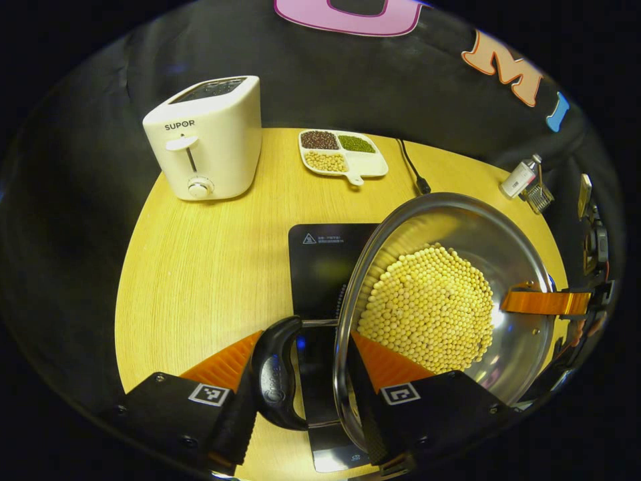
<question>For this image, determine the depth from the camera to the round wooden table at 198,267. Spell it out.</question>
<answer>Two hundred seventeen millimetres</answer>
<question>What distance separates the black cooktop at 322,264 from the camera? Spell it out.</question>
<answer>Two hundred fourteen millimetres</answer>
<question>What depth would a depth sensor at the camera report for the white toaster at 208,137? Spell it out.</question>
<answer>One hundred eighty millimetres</answer>
